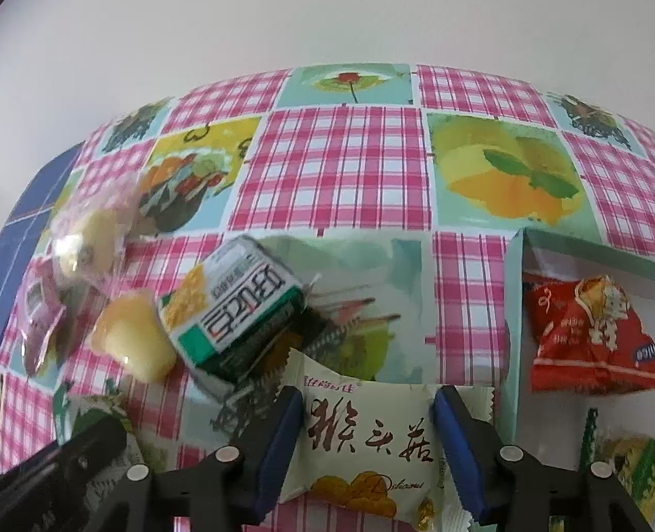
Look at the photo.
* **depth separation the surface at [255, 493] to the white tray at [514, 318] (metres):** 0.06
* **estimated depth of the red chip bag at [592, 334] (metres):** 0.09
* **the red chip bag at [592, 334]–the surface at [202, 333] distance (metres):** 0.16
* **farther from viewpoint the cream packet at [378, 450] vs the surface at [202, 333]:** surface at [202, 333]
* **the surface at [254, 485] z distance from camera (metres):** 0.06
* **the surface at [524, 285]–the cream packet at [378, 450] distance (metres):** 0.10
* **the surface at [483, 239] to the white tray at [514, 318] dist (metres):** 0.06
